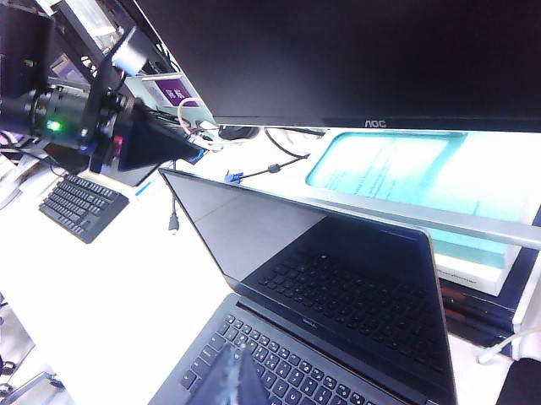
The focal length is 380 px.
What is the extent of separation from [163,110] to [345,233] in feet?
3.160

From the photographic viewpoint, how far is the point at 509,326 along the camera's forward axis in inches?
13.74

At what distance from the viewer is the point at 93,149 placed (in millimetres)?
371

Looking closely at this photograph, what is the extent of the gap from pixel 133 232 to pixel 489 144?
678mm

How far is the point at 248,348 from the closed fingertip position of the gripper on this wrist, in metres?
0.411

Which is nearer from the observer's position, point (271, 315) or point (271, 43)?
point (271, 43)

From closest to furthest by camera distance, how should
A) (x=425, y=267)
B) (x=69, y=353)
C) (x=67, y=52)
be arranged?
1. (x=425, y=267)
2. (x=69, y=353)
3. (x=67, y=52)

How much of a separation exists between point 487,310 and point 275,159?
485mm

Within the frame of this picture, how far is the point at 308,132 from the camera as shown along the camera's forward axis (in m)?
0.758

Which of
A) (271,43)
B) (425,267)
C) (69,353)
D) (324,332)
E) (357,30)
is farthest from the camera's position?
(69,353)

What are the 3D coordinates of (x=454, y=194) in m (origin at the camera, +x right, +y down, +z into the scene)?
(0.183, -0.007, 0.395)

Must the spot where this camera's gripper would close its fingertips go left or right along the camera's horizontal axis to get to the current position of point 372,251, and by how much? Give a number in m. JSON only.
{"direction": "right", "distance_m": 0.077}

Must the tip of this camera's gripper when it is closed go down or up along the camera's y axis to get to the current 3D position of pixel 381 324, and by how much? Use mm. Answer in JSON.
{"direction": "down", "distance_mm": 69}

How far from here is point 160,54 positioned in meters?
1.043

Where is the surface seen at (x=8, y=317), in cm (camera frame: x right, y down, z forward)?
(-144.9, 63.4, 209.1)

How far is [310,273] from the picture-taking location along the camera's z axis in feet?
1.156

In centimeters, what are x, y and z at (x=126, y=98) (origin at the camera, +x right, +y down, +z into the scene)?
(-15.1, -10.4, 39.0)

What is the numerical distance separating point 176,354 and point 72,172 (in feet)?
2.839

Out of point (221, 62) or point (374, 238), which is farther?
point (221, 62)

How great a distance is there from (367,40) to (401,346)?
25.9 cm

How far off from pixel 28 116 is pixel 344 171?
347 mm

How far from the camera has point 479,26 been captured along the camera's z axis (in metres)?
0.253

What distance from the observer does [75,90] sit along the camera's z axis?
37.0 centimetres

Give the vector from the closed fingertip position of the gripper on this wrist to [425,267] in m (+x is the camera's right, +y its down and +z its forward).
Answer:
(0.104, 0.005, 0.149)

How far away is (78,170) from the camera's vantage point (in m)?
1.186

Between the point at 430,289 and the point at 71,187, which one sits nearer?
the point at 430,289

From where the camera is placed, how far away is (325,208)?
0.895 ft
